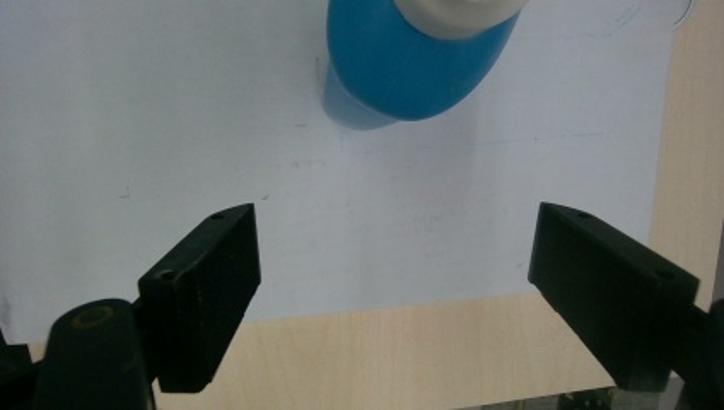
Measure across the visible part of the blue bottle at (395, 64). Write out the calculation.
Actual size ≈ 4.5 cm
Edges: (330, 64), (492, 64)
Size in pixels = 492 − 330 = 162 px
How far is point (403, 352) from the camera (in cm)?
30.2
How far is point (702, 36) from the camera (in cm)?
27.2
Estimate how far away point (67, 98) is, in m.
0.234
